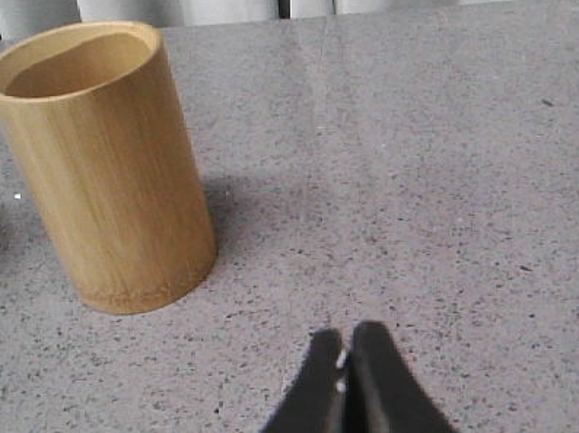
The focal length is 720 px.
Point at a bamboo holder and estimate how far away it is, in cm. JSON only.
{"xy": [82, 95], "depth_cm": 30.1}
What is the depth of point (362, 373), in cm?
9.4
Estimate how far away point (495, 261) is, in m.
0.38
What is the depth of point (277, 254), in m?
0.40
